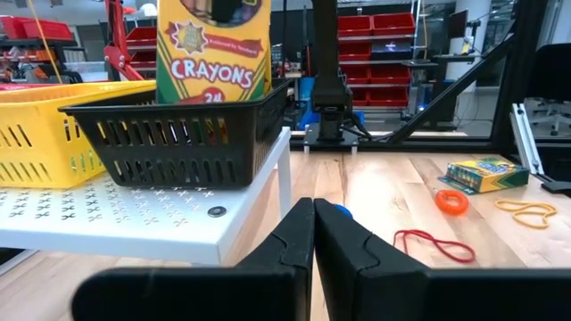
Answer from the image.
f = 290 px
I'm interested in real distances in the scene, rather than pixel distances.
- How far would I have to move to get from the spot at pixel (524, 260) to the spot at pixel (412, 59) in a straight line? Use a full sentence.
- Measured point to point, the spot at pixel (524, 260) and the spot at pixel (412, 59) are 3.990 m apart.
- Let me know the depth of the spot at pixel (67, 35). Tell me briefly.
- The depth of the spot at pixel (67, 35) is 2.320 m.
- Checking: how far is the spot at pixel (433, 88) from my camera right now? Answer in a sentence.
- The camera's distance to the spot at pixel (433, 88) comes out to 3.564 m.
